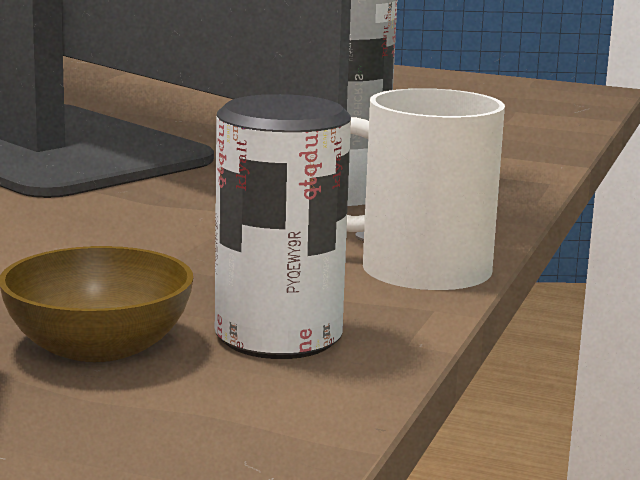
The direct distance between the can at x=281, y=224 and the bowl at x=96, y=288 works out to 12.3 cm.
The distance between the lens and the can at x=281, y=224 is 65.0 cm.
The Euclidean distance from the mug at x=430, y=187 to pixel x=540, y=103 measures 54.4 cm.
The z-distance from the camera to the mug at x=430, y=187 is 76.1 cm.
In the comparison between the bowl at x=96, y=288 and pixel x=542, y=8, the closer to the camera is the bowl at x=96, y=288.
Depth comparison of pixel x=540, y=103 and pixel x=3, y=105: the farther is pixel x=540, y=103.
